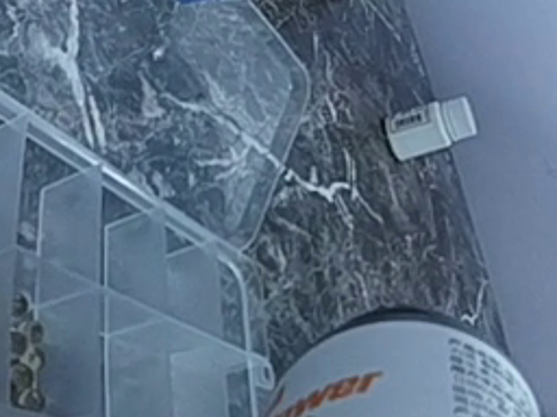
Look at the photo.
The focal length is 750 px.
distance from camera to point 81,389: 158 millimetres.
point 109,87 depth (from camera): 219 millimetres.
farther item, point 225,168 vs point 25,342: Point 225,168.
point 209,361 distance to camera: 192 millimetres.
